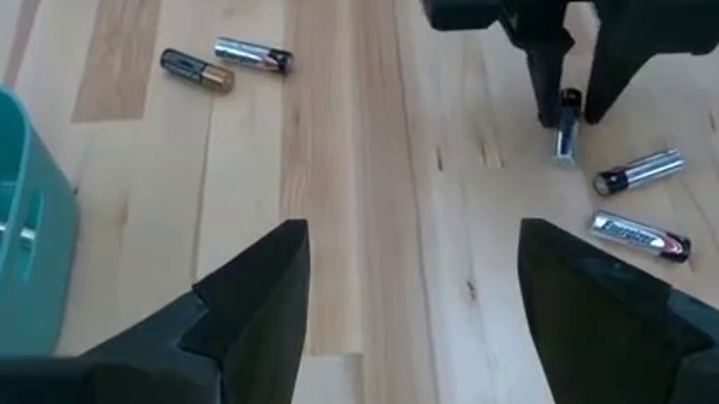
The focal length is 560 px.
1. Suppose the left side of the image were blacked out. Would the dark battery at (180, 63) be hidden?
yes
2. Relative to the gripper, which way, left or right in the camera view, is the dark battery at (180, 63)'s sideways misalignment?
left
